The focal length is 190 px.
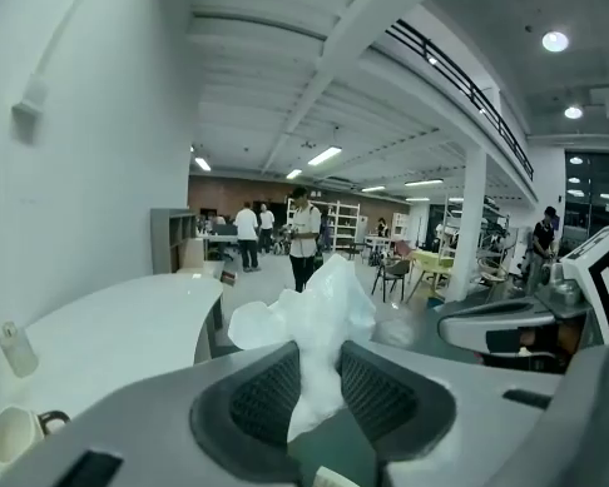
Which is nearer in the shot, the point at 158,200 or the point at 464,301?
the point at 158,200

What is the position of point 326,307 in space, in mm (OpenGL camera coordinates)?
(11, -34, -95)

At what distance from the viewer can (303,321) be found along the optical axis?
0.094 m

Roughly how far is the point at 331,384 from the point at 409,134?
3577mm

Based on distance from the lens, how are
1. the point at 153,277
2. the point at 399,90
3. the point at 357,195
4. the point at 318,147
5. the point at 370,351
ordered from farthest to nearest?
the point at 357,195, the point at 318,147, the point at 399,90, the point at 153,277, the point at 370,351

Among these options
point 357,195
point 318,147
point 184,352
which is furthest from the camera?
point 357,195

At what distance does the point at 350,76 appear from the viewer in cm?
139.3

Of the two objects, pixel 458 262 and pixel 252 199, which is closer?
pixel 458 262

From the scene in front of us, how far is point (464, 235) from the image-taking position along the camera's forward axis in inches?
88.00

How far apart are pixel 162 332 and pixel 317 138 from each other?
3755 mm

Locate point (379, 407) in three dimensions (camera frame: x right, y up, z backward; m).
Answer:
(0.030, -0.069, -0.060)

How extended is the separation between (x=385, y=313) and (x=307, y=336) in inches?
113.33

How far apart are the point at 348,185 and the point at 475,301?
406.2 cm

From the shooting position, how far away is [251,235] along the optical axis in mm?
3851

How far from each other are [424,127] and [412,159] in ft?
4.484

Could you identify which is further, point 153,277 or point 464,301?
point 464,301

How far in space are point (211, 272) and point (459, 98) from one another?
333.3 centimetres

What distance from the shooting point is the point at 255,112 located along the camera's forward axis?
253.4cm

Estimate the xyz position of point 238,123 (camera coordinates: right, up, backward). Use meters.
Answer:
(-1.149, 2.073, -2.891)

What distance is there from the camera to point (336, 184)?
5.040 metres

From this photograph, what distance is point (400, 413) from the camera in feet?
0.163

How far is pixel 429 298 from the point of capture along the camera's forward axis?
2476mm

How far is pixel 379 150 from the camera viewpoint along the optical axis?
3461mm
